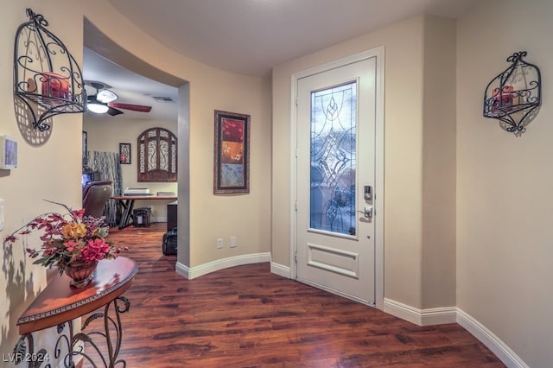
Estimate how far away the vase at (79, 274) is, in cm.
111.1
